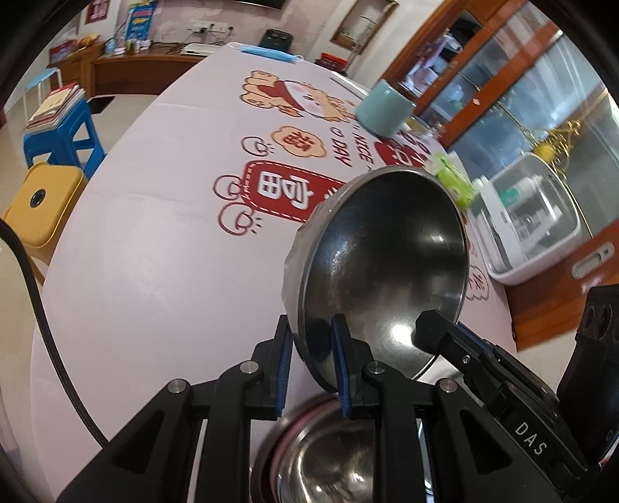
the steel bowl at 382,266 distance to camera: 5.4 inches
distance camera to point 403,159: 19.4 inches
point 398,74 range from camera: 43.4 inches
